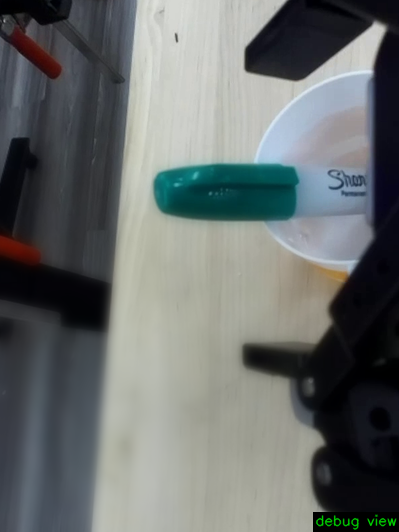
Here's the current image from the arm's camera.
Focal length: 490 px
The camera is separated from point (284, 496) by 24 cm.
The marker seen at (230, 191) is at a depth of 17 cm.
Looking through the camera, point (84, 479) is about 131 cm away.
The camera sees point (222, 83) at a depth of 31 cm.
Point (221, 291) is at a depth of 28 cm.
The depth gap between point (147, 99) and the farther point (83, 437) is 100 cm.
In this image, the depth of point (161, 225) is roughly 31 cm.
